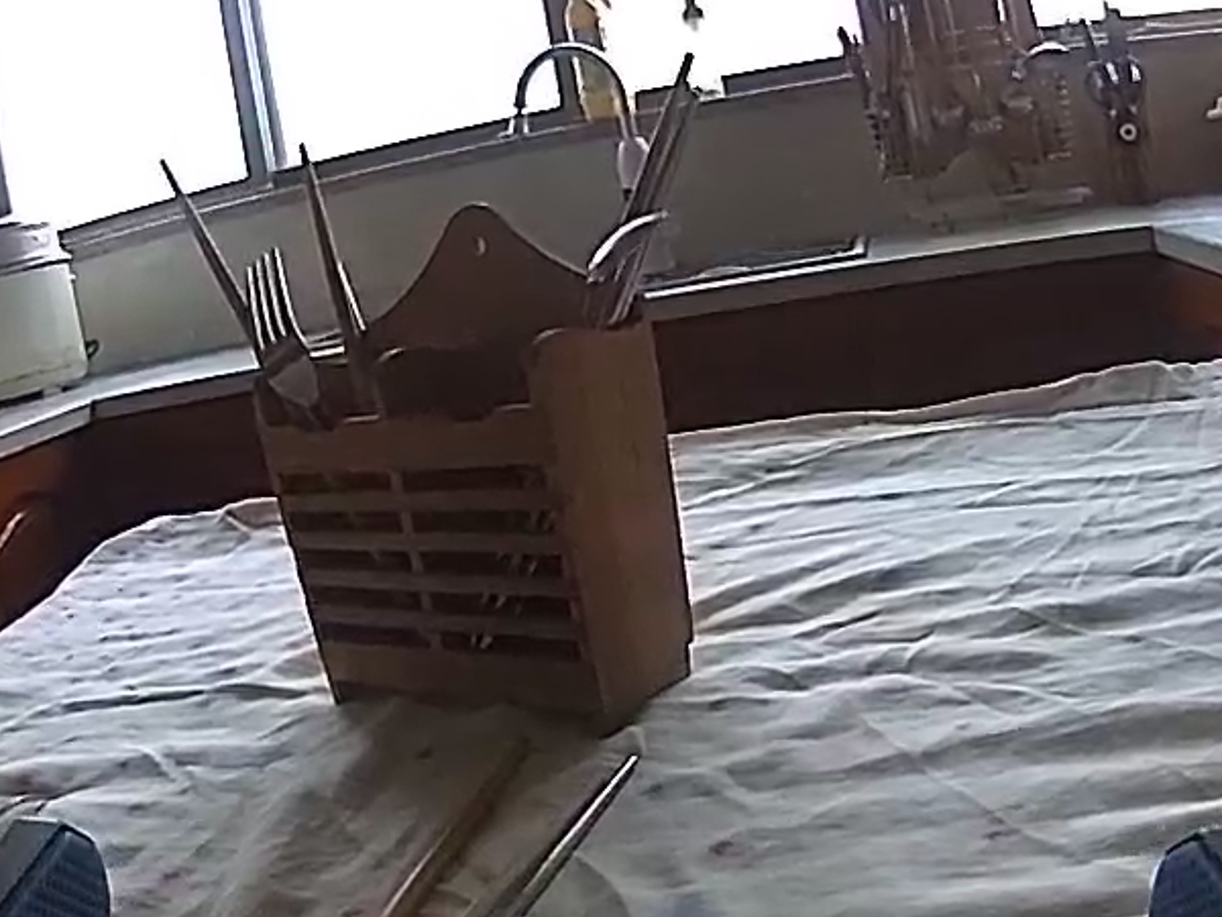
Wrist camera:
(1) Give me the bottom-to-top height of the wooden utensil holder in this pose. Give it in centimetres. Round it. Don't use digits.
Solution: twelve centimetres
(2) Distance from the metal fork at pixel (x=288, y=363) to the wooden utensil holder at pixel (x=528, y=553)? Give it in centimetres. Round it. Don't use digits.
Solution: thirteen centimetres
